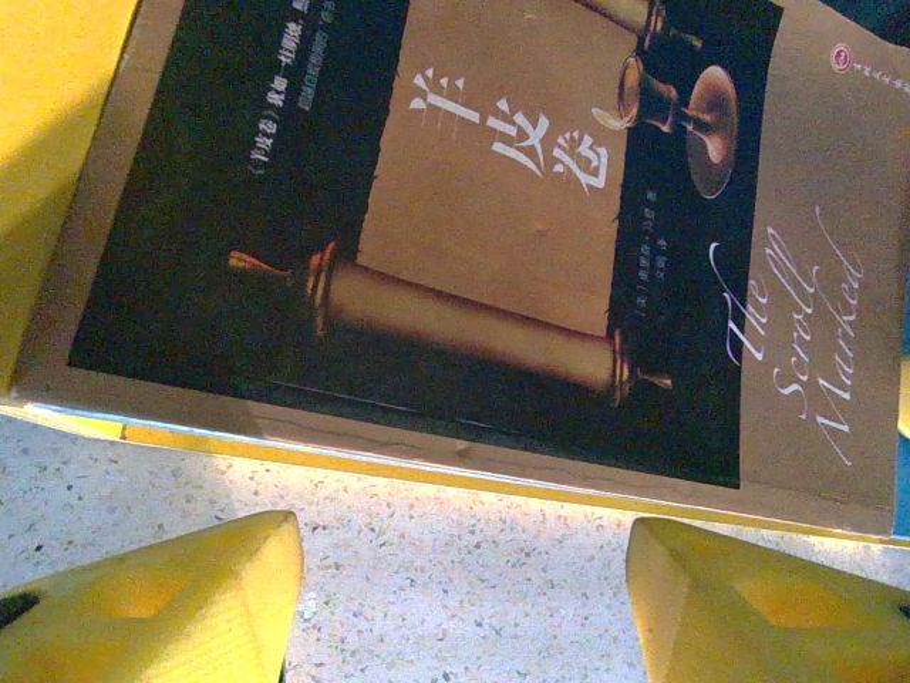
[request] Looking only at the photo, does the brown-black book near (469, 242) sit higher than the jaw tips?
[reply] yes
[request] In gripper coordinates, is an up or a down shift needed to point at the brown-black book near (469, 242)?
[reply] up
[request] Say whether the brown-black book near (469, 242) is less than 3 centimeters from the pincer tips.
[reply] no
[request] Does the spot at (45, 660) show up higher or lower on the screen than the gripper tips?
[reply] lower
